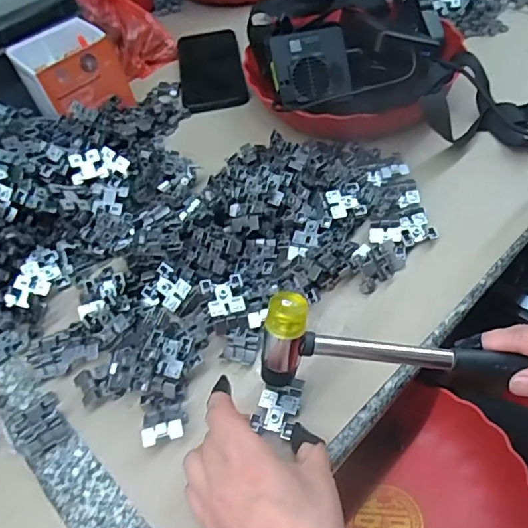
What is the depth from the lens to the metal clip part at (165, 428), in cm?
35.0
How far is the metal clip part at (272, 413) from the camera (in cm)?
35.0
